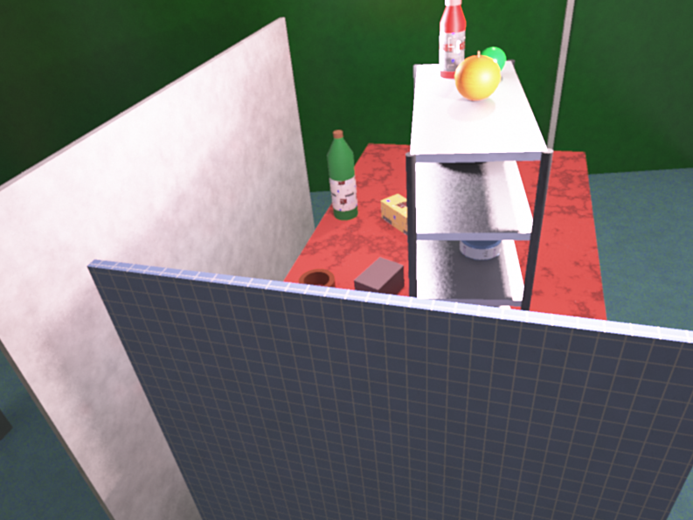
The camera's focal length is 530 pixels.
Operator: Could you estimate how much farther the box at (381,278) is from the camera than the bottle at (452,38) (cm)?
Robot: Depth difference is 38 centimeters.
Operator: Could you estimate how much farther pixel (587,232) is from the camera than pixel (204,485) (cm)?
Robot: Depth difference is 49 centimeters.
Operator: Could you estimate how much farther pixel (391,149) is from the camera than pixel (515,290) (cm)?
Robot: Depth difference is 132 centimeters.
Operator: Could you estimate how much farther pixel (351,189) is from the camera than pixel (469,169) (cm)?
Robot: Depth difference is 71 centimeters.
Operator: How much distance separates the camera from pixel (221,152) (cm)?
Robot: It's roughly 183 centimeters from the lens.
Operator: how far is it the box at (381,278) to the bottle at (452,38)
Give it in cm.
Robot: Approximately 64 centimeters.
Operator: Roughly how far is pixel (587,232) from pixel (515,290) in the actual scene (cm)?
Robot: Estimated: 82 centimeters.
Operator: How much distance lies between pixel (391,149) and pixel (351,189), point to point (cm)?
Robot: Approximately 59 centimeters.
